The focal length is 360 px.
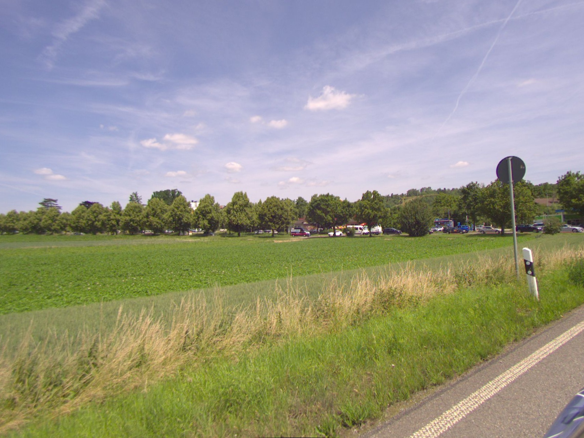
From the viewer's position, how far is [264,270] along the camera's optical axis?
884 inches

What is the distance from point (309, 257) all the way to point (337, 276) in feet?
51.0

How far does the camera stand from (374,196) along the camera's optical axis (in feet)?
237

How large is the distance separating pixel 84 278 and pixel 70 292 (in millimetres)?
5470

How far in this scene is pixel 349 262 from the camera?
27.3 m

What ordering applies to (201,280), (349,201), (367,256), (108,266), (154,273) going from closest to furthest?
(201,280) < (154,273) < (108,266) < (367,256) < (349,201)

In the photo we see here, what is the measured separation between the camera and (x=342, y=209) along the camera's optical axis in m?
75.1

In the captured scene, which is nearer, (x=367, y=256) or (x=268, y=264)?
(x=268, y=264)

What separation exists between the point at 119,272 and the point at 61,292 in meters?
8.00

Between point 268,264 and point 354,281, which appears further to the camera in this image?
point 268,264

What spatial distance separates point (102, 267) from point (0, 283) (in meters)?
6.81

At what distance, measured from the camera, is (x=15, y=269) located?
84.6ft

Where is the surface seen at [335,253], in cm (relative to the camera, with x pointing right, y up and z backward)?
(438, -334, -3654)

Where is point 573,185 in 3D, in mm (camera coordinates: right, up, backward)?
(58369, 6648, -74262)

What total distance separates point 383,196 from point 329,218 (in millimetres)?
11984

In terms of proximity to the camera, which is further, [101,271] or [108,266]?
[108,266]

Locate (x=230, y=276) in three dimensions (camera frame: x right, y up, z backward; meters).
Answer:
(-3.43, -3.10, -20.44)

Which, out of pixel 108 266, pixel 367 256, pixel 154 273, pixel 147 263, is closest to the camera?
pixel 154 273

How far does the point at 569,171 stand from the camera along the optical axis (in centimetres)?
7787

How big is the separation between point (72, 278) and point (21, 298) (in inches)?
231

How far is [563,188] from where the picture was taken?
78661 mm

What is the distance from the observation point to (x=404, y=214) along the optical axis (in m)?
71.4

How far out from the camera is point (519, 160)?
773cm
